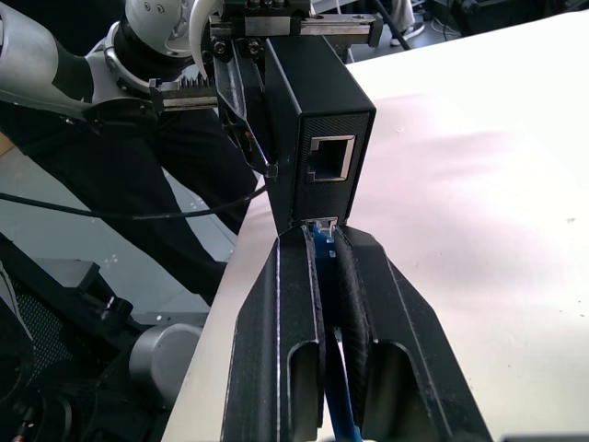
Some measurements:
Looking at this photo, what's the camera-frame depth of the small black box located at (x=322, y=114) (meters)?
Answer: I'd say 0.089 meters.
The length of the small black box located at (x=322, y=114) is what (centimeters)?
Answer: It measures roughly 5.7 centimeters.
